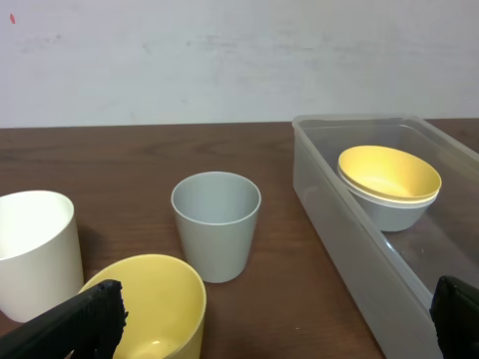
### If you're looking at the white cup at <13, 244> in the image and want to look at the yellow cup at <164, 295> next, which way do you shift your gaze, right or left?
right

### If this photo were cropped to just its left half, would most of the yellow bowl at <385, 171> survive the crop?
no

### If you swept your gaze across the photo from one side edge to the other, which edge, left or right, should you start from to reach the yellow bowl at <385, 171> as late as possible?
left

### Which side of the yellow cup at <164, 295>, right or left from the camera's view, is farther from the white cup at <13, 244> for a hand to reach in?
right

